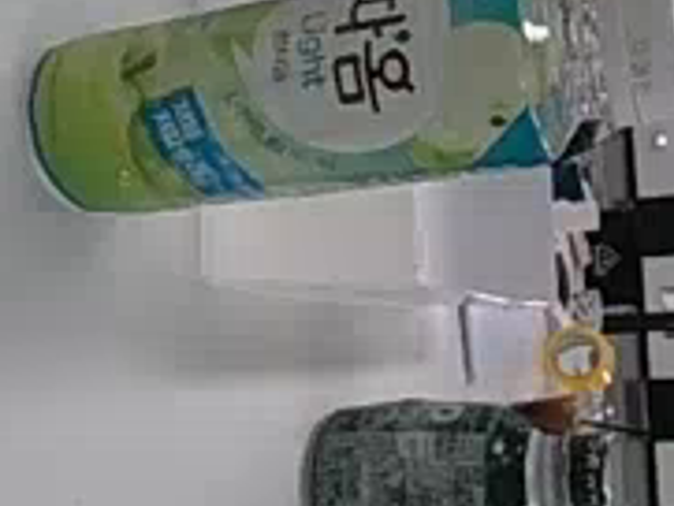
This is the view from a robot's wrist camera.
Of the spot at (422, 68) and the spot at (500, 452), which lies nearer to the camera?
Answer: The spot at (422, 68).
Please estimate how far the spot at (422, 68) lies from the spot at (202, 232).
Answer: Roughly 14.2 centimetres.
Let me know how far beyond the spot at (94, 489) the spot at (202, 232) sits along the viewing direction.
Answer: Roughly 5.0 centimetres.
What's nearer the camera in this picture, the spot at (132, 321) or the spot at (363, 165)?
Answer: The spot at (363, 165).
